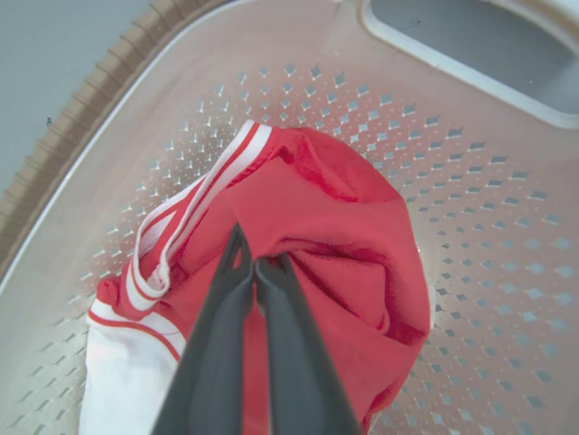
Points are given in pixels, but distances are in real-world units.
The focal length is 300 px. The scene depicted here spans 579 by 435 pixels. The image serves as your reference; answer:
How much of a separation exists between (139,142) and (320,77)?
101mm

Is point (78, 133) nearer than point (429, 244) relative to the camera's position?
Yes

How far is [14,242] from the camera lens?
0.107 meters

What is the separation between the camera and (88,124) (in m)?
0.112

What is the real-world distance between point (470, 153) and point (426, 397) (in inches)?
5.54

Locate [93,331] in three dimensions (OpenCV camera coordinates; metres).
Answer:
(-0.121, 0.071, 0.172)

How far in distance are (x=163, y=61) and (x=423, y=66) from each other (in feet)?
0.369

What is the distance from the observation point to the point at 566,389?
12.0cm

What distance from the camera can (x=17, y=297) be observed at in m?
0.121

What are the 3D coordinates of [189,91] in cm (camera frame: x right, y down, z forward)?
(-5.3, -6.7, 15.0)

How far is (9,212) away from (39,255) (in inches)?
1.22

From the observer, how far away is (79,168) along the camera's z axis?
120 mm

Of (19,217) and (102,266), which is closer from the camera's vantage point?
(19,217)

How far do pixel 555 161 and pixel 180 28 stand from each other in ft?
0.548

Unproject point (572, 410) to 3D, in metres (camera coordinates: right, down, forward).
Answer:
(0.108, 0.073, 0.115)

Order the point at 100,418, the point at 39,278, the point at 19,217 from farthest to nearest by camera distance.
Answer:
1. the point at 100,418
2. the point at 39,278
3. the point at 19,217

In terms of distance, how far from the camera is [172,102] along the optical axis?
0.148 meters

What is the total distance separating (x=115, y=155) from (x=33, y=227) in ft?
0.156

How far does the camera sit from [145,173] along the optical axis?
0.164 m

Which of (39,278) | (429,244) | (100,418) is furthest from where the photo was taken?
(429,244)

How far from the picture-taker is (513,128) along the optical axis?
0.130 m

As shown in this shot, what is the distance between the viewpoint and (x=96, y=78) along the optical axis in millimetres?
103

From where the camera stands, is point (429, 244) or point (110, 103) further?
point (429, 244)
